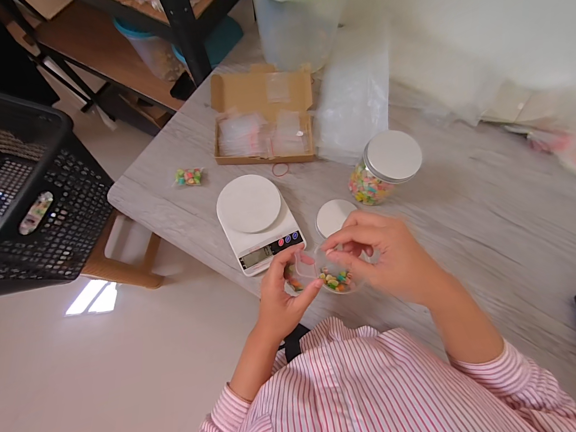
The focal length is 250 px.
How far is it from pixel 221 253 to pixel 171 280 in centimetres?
97.0

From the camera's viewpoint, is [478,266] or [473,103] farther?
[473,103]

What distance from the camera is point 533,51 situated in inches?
21.58

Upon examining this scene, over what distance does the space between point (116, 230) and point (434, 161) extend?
138.6 centimetres

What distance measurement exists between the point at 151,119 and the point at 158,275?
80.3 cm

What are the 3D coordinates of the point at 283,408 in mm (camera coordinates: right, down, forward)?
(-4, 173, 224)

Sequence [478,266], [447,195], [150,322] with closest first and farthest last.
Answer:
[478,266] → [447,195] → [150,322]

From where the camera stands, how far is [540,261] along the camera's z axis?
0.49 metres

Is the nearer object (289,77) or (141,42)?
(289,77)

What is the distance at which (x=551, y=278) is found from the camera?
479 millimetres

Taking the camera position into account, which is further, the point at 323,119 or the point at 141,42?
the point at 141,42

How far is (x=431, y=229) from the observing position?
51.5 cm

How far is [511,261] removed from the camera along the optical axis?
1.601ft

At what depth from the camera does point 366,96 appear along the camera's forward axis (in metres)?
0.53

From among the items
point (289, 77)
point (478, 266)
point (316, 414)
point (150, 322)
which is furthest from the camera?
point (150, 322)

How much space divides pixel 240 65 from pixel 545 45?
67.3 cm

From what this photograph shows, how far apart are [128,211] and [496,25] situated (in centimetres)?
87.8

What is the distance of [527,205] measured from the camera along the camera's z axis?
53.2 centimetres

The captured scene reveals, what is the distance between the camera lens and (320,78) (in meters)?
0.61

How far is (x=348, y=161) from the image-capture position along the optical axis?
52.8 centimetres

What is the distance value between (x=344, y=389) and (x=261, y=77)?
62.7 cm

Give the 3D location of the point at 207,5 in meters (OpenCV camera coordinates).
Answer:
(-0.179, -0.468, 0.555)

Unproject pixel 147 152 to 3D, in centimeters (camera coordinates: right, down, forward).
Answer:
(-30.6, -13.8, 54.1)
